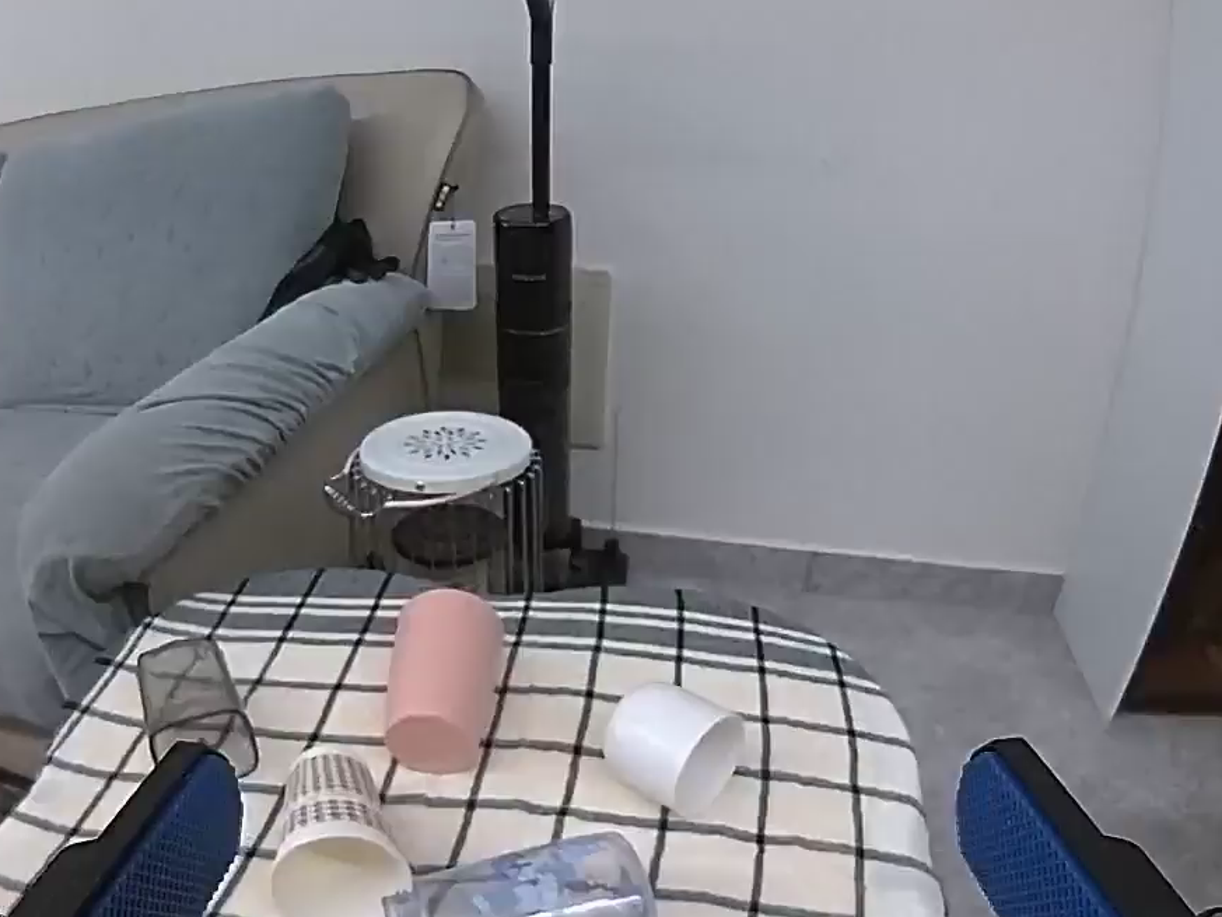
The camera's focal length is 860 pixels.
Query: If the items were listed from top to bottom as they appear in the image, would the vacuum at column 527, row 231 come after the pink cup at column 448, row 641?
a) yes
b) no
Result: b) no
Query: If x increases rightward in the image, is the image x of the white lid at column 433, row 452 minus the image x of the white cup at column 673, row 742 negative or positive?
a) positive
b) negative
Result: b) negative
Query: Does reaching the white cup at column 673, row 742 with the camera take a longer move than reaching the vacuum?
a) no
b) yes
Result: a) no
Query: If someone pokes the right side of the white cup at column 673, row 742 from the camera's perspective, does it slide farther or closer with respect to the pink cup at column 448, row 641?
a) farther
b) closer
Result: b) closer
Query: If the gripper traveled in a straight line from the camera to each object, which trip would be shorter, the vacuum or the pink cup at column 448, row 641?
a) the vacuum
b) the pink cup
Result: b) the pink cup
